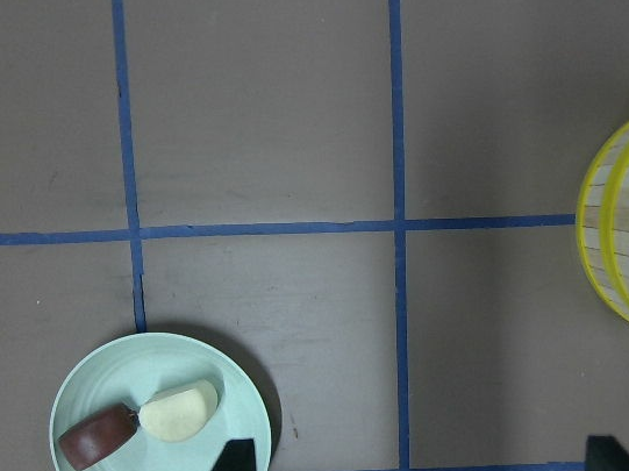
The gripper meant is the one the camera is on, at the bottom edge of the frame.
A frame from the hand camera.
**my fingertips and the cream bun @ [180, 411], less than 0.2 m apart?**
No

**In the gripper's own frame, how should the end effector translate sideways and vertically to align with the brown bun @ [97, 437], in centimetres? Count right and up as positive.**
(-25.5, -13.1)

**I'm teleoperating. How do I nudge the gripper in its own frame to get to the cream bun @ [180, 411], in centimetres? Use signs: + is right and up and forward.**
(-18.1, -10.8, 29.7)

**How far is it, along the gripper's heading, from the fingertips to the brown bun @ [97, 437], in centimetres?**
29.5

